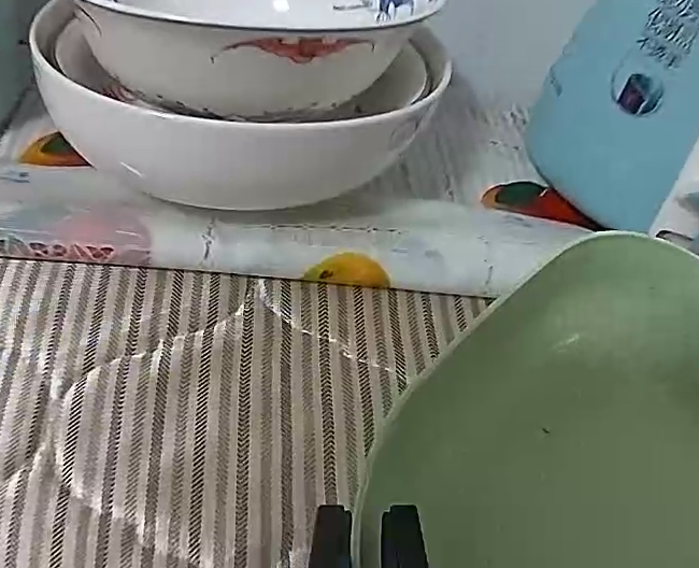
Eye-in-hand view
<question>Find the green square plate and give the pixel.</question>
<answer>(621,470)</answer>
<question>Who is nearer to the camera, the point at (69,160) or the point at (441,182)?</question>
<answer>the point at (69,160)</answer>
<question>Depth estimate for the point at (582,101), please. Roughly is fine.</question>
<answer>0.34m</answer>
